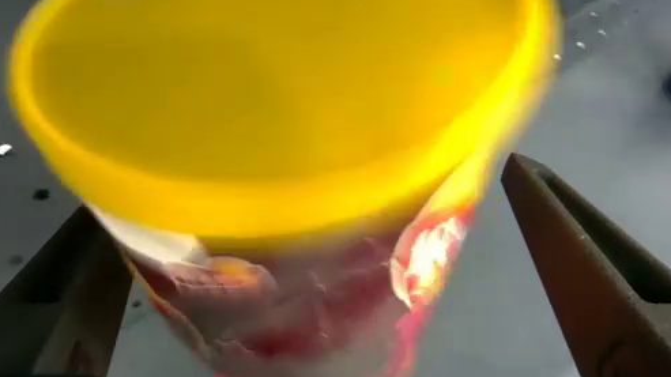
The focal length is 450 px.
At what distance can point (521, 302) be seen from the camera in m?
0.249

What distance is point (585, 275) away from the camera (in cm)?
9.3

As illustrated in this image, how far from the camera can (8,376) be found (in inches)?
2.41

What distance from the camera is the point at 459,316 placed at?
9.66 inches

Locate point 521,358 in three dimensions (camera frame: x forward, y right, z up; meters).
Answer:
(0.230, 0.093, -0.085)

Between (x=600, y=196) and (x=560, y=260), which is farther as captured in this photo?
(x=600, y=196)

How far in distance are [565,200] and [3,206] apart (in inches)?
7.83

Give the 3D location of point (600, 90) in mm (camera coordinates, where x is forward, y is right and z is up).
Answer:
(357, 202, 75)

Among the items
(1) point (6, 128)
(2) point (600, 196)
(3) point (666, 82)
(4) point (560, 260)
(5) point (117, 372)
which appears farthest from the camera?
(3) point (666, 82)

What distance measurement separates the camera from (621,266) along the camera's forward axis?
9.1cm

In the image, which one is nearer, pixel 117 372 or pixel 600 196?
pixel 117 372

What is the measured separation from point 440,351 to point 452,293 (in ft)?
0.114

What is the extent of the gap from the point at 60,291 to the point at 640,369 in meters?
0.103

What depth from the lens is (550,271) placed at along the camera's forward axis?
4.18 inches

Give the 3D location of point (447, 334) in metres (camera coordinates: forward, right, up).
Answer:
(0.240, 0.058, -0.077)

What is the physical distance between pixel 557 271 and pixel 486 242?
6.92 inches

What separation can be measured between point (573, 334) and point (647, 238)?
0.708ft

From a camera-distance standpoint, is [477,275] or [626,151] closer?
[477,275]

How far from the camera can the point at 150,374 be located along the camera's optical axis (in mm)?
230

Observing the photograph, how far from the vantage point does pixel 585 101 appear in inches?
13.74

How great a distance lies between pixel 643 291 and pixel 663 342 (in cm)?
1.5

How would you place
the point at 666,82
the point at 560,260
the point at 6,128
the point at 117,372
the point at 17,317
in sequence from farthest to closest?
the point at 666,82 → the point at 117,372 → the point at 6,128 → the point at 560,260 → the point at 17,317

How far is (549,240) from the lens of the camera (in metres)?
0.106
